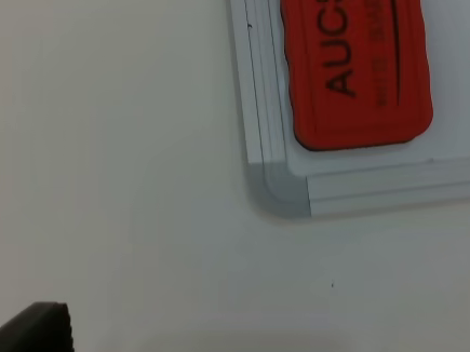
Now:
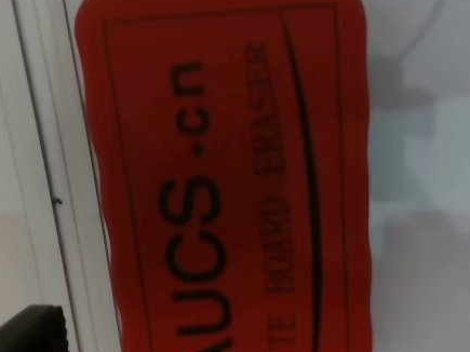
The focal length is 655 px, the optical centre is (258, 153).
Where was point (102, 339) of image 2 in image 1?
[270, 106]
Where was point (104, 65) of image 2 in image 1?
out of view
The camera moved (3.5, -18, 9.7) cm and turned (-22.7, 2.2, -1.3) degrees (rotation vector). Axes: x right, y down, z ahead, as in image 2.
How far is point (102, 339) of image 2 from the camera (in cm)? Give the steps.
Same point in image 1: (270, 106)
Lens distortion: small
With the camera's turn undone = (270, 106) rotated by (22.7, -2.2, 1.3) degrees = (249, -178)
Parallax in y = -178 − 339 = -517 px
Pixels from centre = -178 − 153 = -331 px
Depth = (focal length × move down − pixels from centre × move ahead) / parallax = (655 × (-18) − (-331) × 9.7) / (-517) = (-11790 − (-3210.7)) / (-517) = -8579.3 / (-517) = 16.6 cm
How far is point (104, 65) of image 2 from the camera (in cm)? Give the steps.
Same point in image 1: out of view, so can't triangulate
Depth ≈ 12.9 cm
